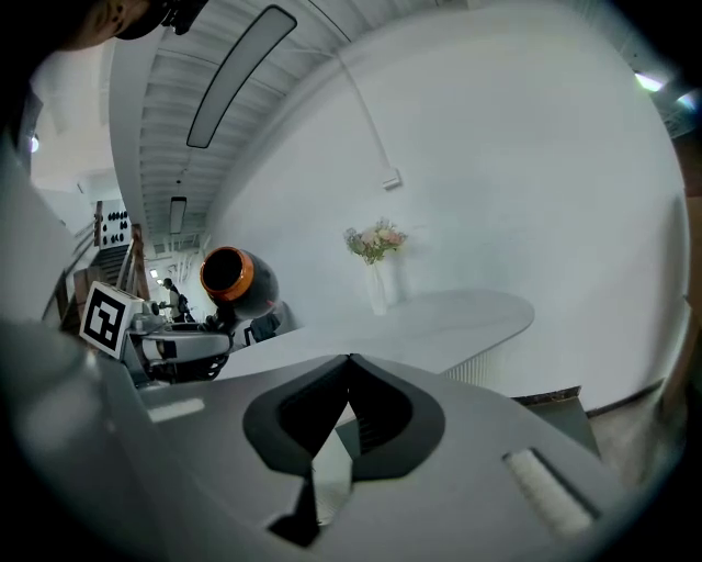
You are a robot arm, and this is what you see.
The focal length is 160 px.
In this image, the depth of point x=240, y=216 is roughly 63 inches.
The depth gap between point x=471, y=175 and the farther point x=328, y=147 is 13 inches.
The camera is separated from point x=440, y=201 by 25 inches.
